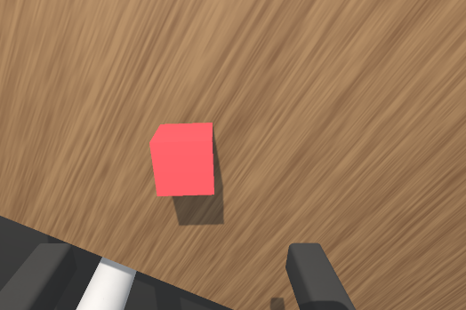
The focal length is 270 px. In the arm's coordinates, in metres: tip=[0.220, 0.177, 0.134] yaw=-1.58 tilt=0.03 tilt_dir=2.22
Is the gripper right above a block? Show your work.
Block: at (183, 159)
Spot straight below the gripper: (195, 164)
Error right in the picture ≈ -0.009 m
Error up in the picture ≈ 0.004 m
Picture right, in the arm's axes = (cos(yaw), sin(yaw)) = (cos(-1.58), sin(-1.58)) = (-0.009, -1.000)
Picture up, in the arm's axes = (-sin(yaw), cos(yaw)) = (1.000, -0.009)
Move = error right × picture right + error up × picture up = -0.009 × (-0.009, -1.000) + 0.004 × (1.000, -0.009) = (0.004, 0.009) m
New position = tip + move = (0.220, 0.177) + (0.004, 0.009) = (0.224, 0.186) m
Distance to move = √(0.004² + 0.009²) = 0.010 m
Lined up (within 0.02 m)? 0.010 < 0.02, so yes
